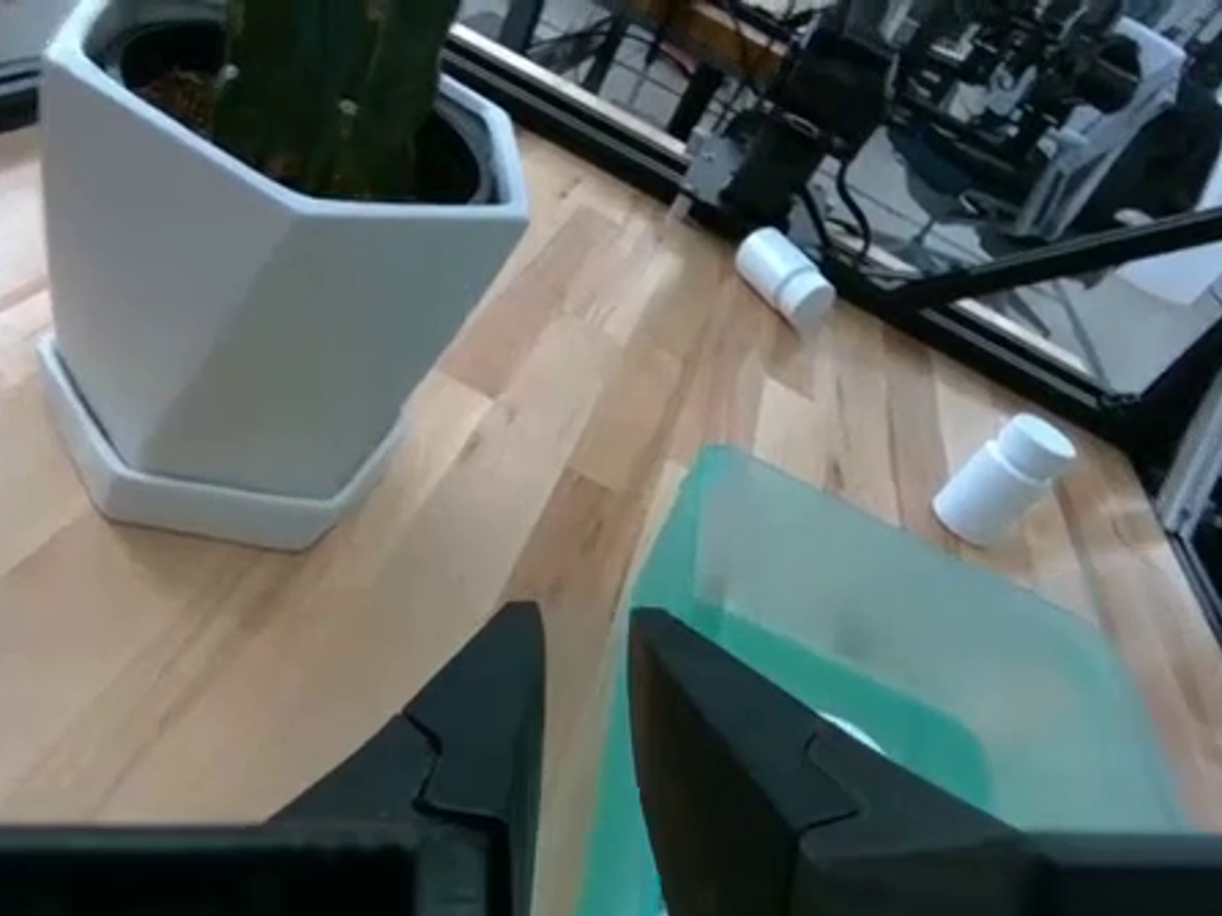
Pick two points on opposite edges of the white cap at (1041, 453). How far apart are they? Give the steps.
Real size ≈ 3.5 cm
Opposite edges: (1010, 423), (1059, 471)
Size in the image = √((1059 - 1010)² + (471 - 423)²) = 69 px
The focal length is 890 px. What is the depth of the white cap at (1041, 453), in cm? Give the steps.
Depth = focal length × real size / size in the image = 890 × 3.5 / 69 = 45.1 cm
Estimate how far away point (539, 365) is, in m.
0.47
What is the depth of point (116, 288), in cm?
24.7
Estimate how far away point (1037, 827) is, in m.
0.35
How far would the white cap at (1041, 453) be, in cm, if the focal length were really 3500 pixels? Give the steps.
Depth = focal length × real size / size in the image = 3500 × 3.5 / 69 = 177.5 cm
